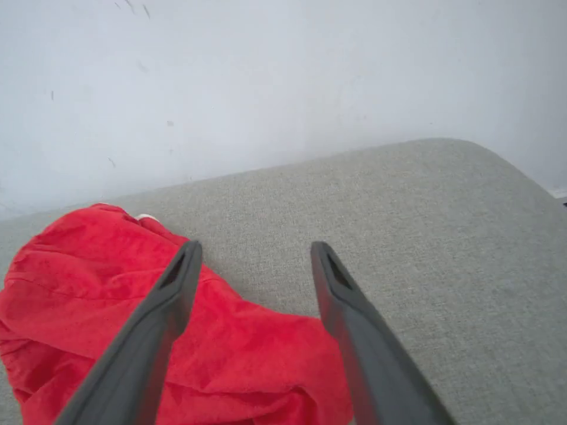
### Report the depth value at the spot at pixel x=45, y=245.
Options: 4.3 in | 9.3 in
9.3 in

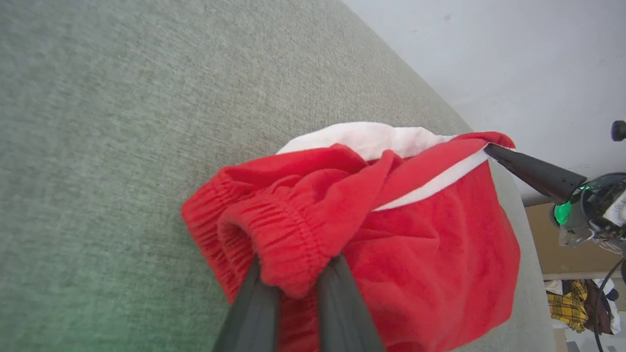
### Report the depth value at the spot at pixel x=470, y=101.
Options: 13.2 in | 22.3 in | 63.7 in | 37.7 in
22.3 in

